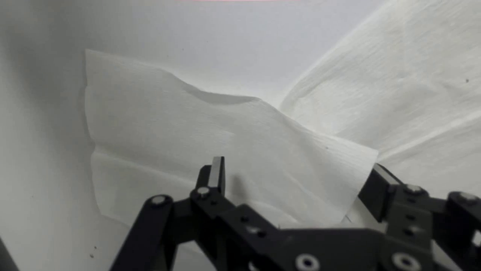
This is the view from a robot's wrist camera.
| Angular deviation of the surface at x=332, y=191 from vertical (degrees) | 66 |
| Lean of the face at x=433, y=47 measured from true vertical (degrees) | 89 |
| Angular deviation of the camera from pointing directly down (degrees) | 29 |
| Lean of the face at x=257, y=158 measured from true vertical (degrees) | 89 |
